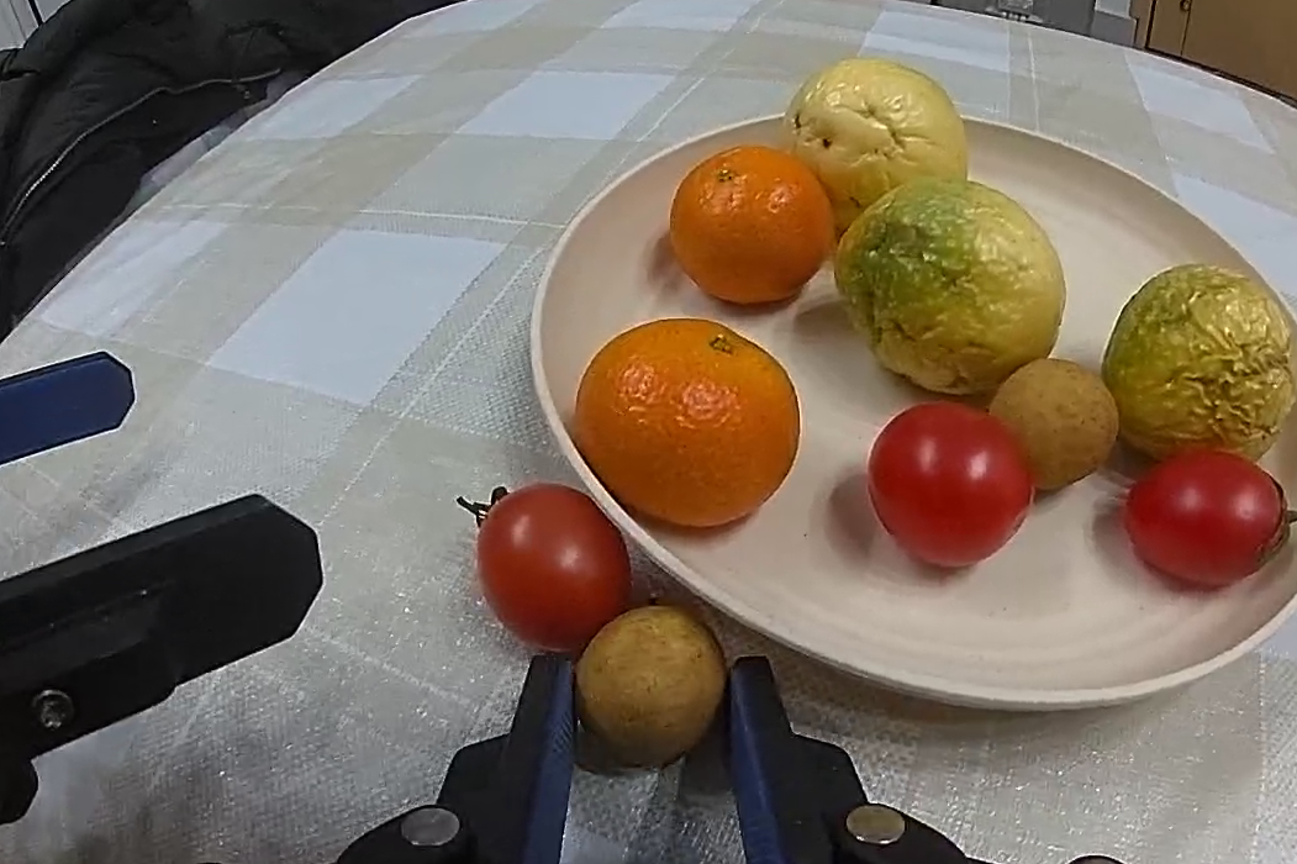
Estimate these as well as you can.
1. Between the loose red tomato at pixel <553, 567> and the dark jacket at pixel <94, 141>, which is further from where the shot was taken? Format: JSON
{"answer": "dark jacket"}
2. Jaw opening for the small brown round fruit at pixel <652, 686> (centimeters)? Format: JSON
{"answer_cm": 2}
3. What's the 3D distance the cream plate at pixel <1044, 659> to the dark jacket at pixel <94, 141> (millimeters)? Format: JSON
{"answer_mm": 753}
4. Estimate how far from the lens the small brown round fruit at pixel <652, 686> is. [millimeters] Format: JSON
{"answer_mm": 111}
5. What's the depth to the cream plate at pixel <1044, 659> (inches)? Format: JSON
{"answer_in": 5}
